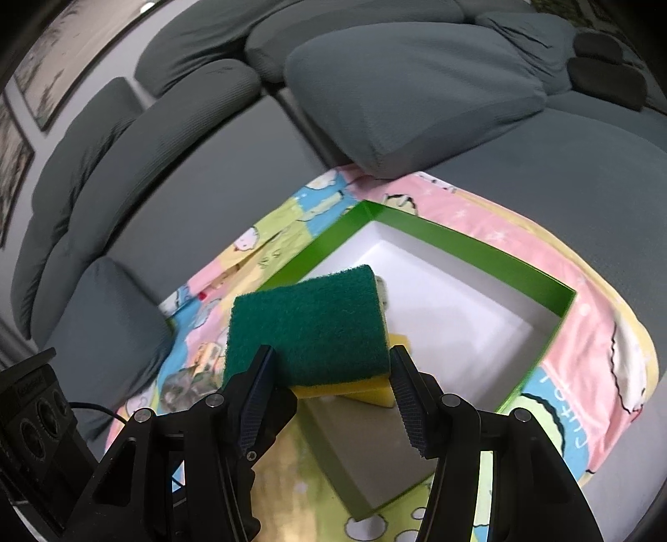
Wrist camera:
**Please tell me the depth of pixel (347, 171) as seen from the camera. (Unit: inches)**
22.6

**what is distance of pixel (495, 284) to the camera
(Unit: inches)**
7.7

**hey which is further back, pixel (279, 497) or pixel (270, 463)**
pixel (270, 463)

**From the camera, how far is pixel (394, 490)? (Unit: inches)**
6.0

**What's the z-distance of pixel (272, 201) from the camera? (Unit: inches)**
23.3

